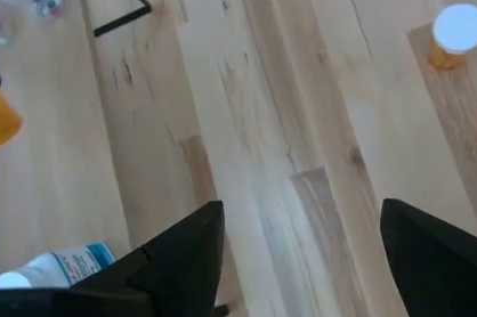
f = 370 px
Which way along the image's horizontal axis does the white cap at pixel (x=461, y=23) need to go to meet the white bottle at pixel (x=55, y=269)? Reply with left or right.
left
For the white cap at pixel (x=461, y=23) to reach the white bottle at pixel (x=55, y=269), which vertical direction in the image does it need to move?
down
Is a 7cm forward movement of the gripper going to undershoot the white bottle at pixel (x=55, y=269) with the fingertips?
Yep
